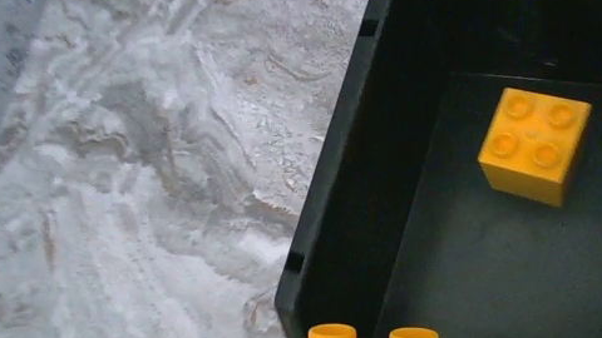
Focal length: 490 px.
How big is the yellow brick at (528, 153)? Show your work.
Real size ≈ 4.3 cm
Edges: (517, 194), (545, 95)
Apparent size = √((545 − 517)² + (194 − 95)²) = 103 px
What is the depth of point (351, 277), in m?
0.20
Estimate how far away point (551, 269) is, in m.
0.21
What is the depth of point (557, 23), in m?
0.18
